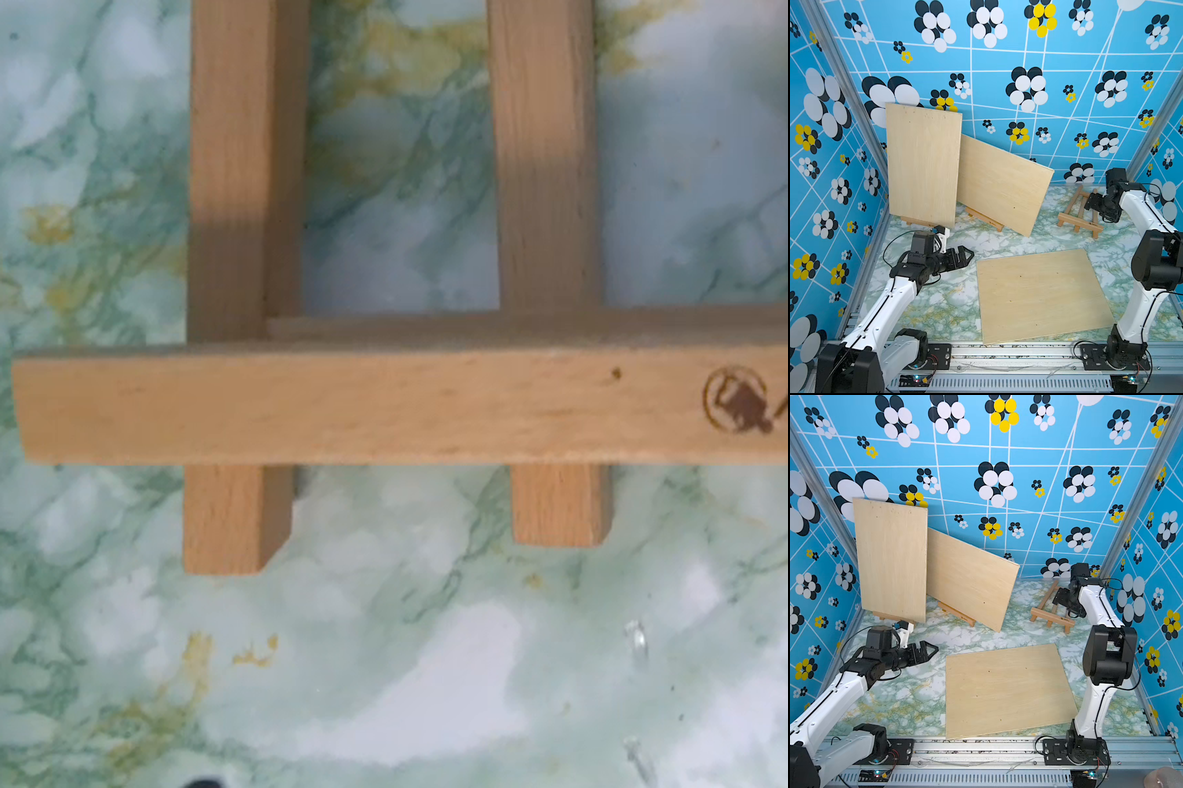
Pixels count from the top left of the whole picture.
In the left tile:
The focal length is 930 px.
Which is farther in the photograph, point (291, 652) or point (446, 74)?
point (291, 652)

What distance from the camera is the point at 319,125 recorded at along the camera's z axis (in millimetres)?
214

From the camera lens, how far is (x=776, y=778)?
0.195 meters

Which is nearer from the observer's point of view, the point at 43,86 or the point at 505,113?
the point at 505,113

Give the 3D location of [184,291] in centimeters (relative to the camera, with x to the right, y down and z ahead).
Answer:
(-4.5, -2.4, 23.4)

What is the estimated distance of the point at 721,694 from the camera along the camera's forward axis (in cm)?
19.7

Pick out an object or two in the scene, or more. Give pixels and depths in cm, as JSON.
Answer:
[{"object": "easel", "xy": [555, 412], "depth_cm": 15.2}]

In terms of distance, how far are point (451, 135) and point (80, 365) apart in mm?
84

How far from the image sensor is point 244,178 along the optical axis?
0.641 ft

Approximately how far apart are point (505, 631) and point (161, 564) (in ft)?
0.286

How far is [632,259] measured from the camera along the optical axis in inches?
7.46

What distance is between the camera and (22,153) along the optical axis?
0.806 feet

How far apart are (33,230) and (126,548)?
0.075 m

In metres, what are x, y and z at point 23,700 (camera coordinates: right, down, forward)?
(-0.087, 0.070, 0.272)

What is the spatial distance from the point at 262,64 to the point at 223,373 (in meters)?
0.059

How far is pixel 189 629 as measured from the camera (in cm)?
24.9

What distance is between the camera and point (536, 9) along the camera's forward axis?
0.174 meters
